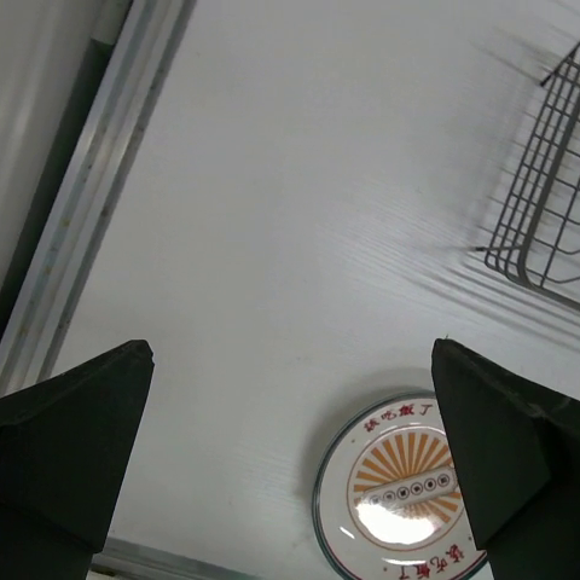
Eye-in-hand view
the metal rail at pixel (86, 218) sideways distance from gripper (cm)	left: 18.5
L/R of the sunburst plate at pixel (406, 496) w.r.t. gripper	right
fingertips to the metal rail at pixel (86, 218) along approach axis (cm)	23.0
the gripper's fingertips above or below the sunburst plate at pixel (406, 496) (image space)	above
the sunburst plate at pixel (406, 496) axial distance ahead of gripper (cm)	5.7
